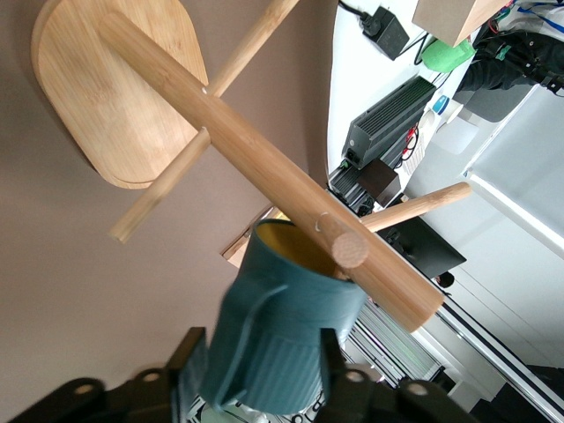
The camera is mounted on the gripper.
Compared with the surface at (54, 157), the surface at (141, 241) is farther from the lens by 7.1 inches.
Compared with the surface at (241, 25), the surface at (225, 169) is farther from the lens by 6.3 inches.
Compared with the surface at (196, 104), the surface at (475, 78) is farther from the lens by 45.7 inches.
The distance of the surface at (196, 104) from the surface at (225, 169) is about 11.7 inches.
In camera coordinates, the surface at (193, 61) has a depth of 12.5 inches.
The vector from the surface at (475, 78) to the surface at (241, 25) has a length of 53.4 inches.
Between the surface at (193, 61) and the surface at (54, 157), the distance is 5.9 inches.
